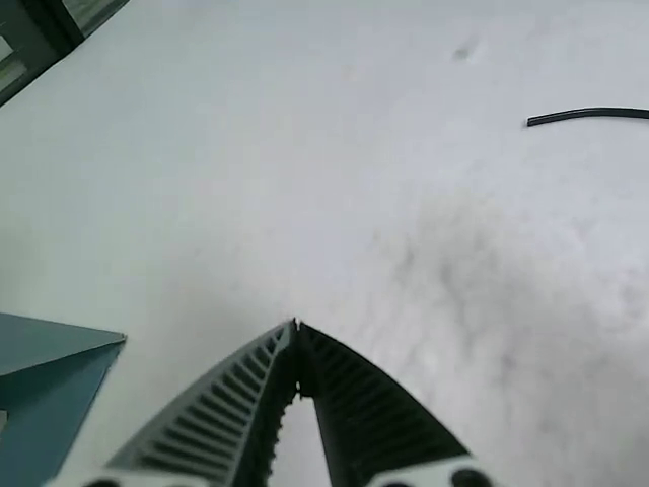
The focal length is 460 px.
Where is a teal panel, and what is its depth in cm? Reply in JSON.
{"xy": [50, 376], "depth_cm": 20.6}
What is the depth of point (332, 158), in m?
0.251
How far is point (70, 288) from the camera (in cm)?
23.2
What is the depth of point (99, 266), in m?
0.236
